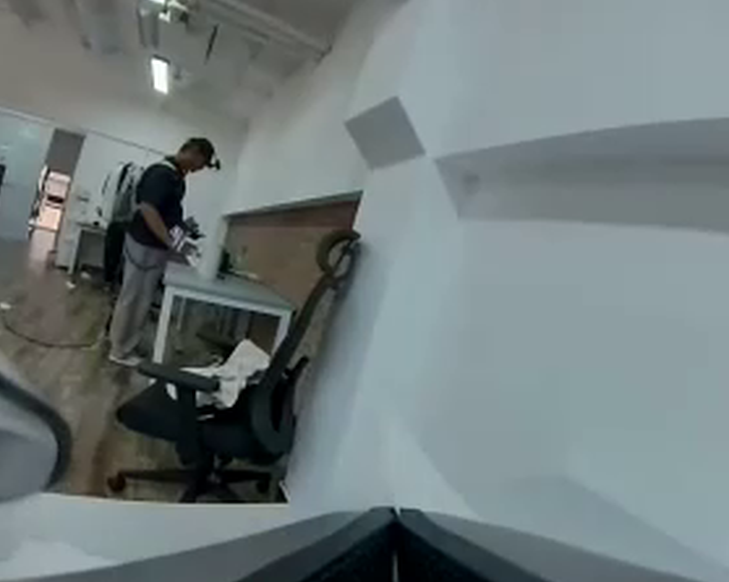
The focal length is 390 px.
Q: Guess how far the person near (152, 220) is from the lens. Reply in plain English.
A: 2.85 meters from the camera.
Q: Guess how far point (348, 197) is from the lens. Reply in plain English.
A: 2.29 meters from the camera.
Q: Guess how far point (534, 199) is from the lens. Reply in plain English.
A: 1.14 meters from the camera.
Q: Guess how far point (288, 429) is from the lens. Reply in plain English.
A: 1.45 meters from the camera.
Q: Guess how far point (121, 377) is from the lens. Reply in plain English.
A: 2.65 meters from the camera.
